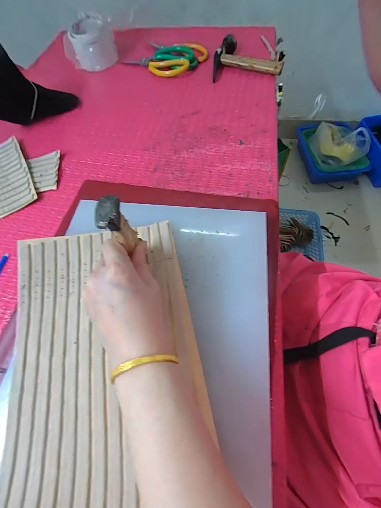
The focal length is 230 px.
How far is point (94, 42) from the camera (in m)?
0.486
